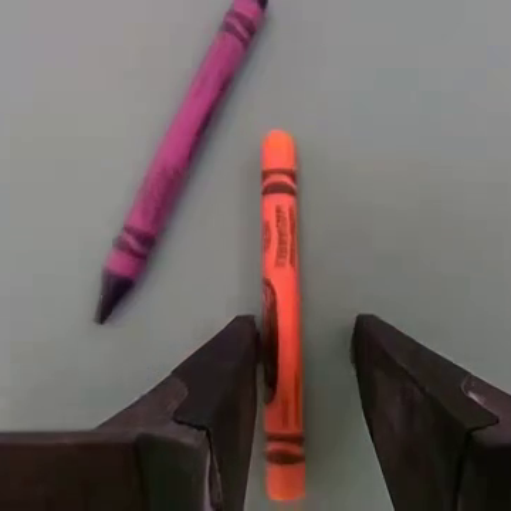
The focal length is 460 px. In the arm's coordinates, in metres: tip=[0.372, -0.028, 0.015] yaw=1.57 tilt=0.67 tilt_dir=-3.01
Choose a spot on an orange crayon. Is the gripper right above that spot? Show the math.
Orange crayon: at (281, 256)
Going straight down, the gripper lands at: (306, 342)
Offset right in the picture ≈ -0.006 m
Offset up in the picture ≈ 0.020 m
Picture right, in the arm's axes = (cos(yaw), sin(yaw)) = (cos(1.57), sin(1.57)) = (0.001, 1.000)
Picture up, in the arm's axes = (-sin(yaw), cos(yaw)) = (-1.000, 0.001)
Move = offset right × picture right + offset up × picture up = -0.006 × (0.001, 1.000) + 0.020 × (-1.000, 0.001) = (-0.020, -0.006) m
Target = tip + move = (0.372, -0.028) + (-0.020, -0.006) = (0.352, -0.034) m
Length of the move = √((-0.020)² + (-0.006)²) = 0.021 m
Lined up (within 0.02 m)? 0.021 ≥ 0.02, so no
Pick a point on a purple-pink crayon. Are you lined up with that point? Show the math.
Purple-pink crayon: at (178, 158)
Going straight down, the gripper lands at: (306, 342)
Offset right in the picture ≈ -0.033 m
Offset up in the picture ≈ 0.049 m
Picture right, in the arm's axes = (cos(yaw), sin(yaw)) = (cos(1.57), sin(1.57)) = (0.001, 1.000)
Picture up, in the arm's axes = (-sin(yaw), cos(yaw)) = (-1.000, 0.001)
Move = offset right × picture right + offset up × picture up = -0.033 × (0.001, 1.000) + 0.049 × (-1.000, 0.001) = (-0.049, -0.033) m
Target = tip + move = (0.372, -0.028) + (-0.049, -0.033) = (0.323, -0.061) m
Length of the move = √((-0.049)² + (-0.033)²) = 0.059 m
Lined up (within 0.02 m)? 0.059 ≥ 0.02, so no
